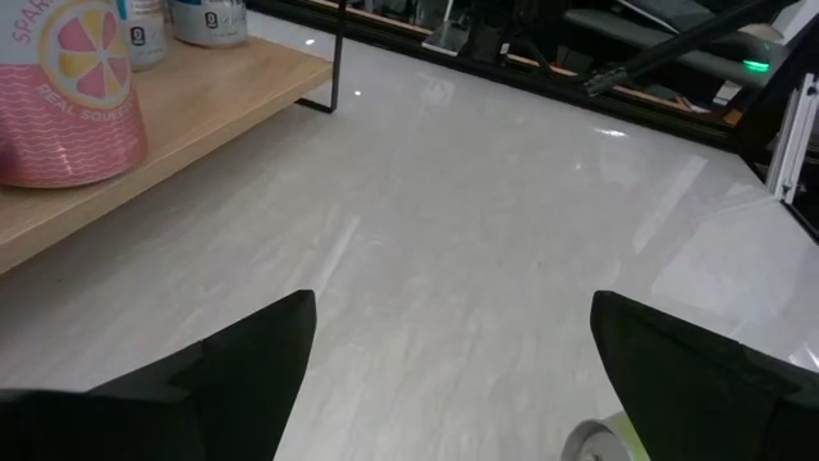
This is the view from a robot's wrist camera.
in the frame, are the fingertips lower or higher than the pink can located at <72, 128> lower
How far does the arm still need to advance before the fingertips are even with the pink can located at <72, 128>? 0.07 m
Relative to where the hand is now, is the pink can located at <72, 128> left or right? left
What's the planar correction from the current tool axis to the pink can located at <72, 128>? 0.14 m left and 0.04 m up
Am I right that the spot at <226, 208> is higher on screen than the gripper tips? yes
